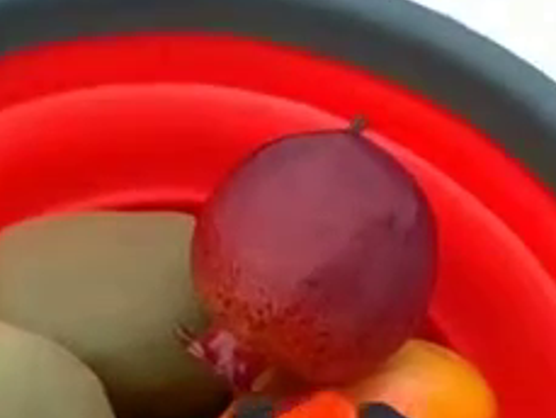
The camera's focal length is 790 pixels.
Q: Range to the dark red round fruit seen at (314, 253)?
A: About 13.5 cm from the camera.
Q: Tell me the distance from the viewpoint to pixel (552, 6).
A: I'd estimate 31.3 cm.
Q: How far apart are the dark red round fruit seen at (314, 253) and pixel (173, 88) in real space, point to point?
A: They're about 7.0 cm apart.
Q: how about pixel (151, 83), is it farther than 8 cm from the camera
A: yep
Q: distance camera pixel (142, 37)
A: Maybe 18.0 cm.
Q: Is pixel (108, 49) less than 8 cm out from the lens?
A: nope
